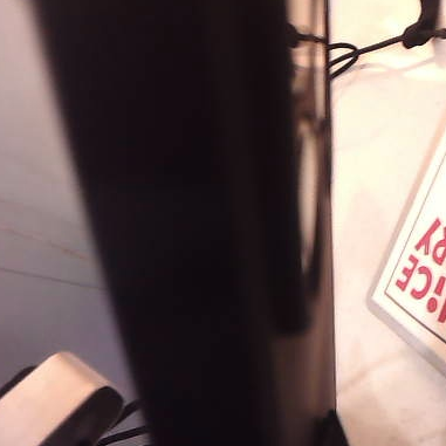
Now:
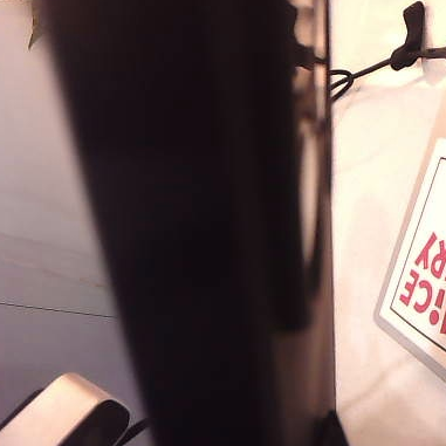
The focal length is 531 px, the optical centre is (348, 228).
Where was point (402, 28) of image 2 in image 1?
[415, 6]
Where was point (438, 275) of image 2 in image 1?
[440, 262]
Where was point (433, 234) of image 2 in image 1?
[437, 220]
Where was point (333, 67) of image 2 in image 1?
[335, 41]
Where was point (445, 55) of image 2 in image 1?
out of view
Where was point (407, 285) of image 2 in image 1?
[405, 270]
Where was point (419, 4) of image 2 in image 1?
out of view
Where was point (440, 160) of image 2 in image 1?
out of view
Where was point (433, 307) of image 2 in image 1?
[432, 294]
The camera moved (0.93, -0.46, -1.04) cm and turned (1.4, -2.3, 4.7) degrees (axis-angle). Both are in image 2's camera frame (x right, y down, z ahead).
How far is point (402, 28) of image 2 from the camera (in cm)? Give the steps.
Match in image 1: (415, 6)
Lens distortion: small
Without the rotation = (415, 6) rotated by (-1.4, 2.3, -4.7) degrees = (418, 14)
Parallax in x = 418 - 402 = 16 px
Pixels from centre = 418 - 348 = 70 px
Depth = (focal length * move right - pixels from centre * move ahead) / parallax = (531 * 0.93 - 70 * (-1.04)) / 16 = (493.83 - (-72.8)) / 16 = 566.63 / 16 = 35.4 cm
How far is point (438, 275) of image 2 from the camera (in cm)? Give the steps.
Match in image 1: (440, 262)
Lens distortion: small
Without the rotation = (440, 262) rotated by (-1.4, 2.3, -4.7) degrees = (465, 267)
Parallax in x = 465 - 438 = 27 px
Pixels from centre = 465 - 348 = 117 px
Depth = (focal length * move right - pixels from centre * move ahead) / parallax = (531 * 0.93 - 117 * (-1.04)) / 27 = (493.83 - (-121.68)) / 27 = 615.51 / 27 = 22.8 cm
